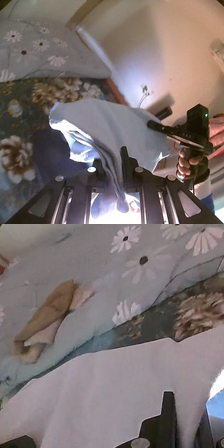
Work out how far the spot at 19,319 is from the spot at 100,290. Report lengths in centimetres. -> I'd say 66 cm.
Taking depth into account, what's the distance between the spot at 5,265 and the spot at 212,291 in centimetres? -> approx 188 cm
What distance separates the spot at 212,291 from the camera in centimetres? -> Estimated at 55 cm.
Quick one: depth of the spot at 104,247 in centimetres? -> Its depth is about 111 cm.
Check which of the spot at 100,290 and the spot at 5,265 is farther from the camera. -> The spot at 5,265 is deeper.
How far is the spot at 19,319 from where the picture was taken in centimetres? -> That's 127 cm.
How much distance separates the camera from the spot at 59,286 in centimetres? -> 108 cm, roughly.
